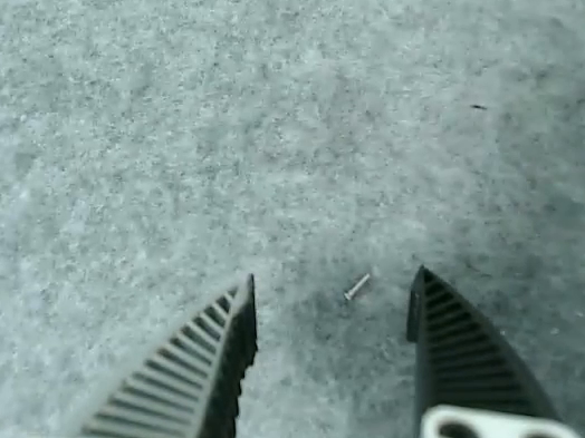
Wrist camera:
Which one is farther, camera-wise: the tiny metal pin at [356, 288] or point [472, 402]?
The tiny metal pin at [356, 288].

depth of point [294, 16]
Roughly 17.3 centimeters.

how far between the tiny metal pin at [356, 288] and point [434, 376]
Roughly 6.0 centimeters.

Is point [361, 319] less than 30 centimeters from the camera?
Yes.

the depth at point [434, 376]?
Roughly 9.0 centimeters.

